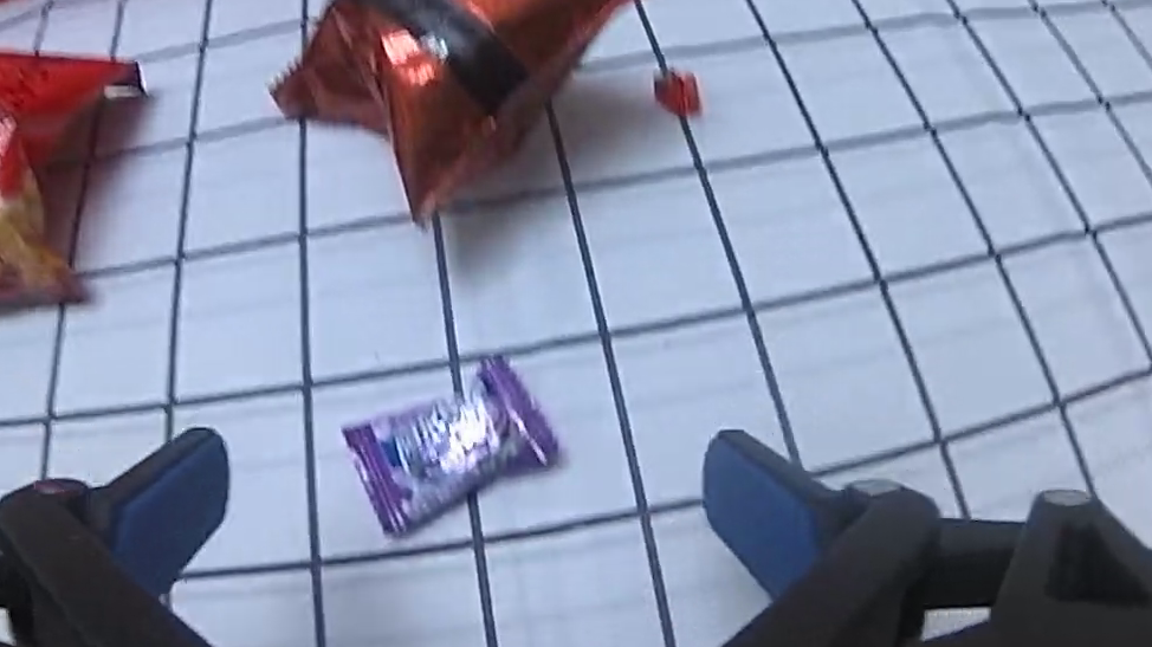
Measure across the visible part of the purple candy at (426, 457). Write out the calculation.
Physical span ≈ 4.5 cm
Endpoints: (364, 487), (538, 405)
Span in pixels = √((538 - 364)² + (487 - 405)²) = 192 px
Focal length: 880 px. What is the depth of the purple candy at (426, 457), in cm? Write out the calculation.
Depth = focal length × physical span / span in pixels = 880 × 4.5 / 192 = 20.6 cm
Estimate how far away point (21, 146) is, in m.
0.226
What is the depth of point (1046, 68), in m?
0.252
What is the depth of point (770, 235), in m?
0.229
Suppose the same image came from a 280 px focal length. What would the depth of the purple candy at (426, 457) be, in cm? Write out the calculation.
Depth = focal length × physical span / span in pixels = 280 × 4.5 / 192 = 6.6 cm
